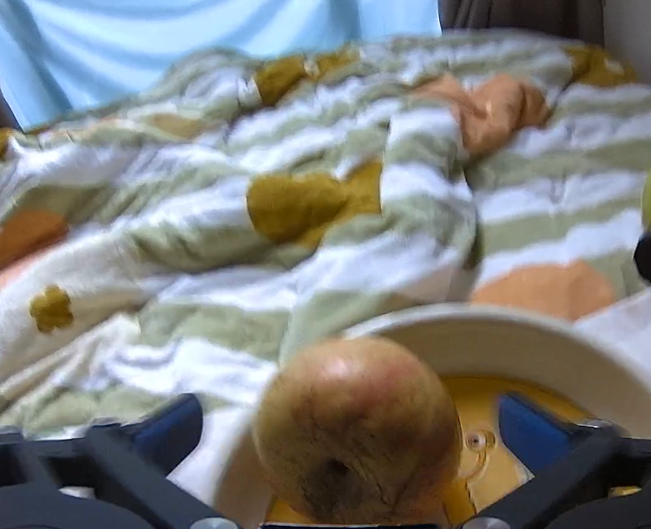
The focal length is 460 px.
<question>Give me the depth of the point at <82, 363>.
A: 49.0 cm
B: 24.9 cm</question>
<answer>A</answer>
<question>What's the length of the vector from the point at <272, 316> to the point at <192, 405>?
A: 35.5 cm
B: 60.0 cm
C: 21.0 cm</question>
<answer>A</answer>
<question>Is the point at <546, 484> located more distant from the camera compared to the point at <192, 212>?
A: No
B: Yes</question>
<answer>A</answer>
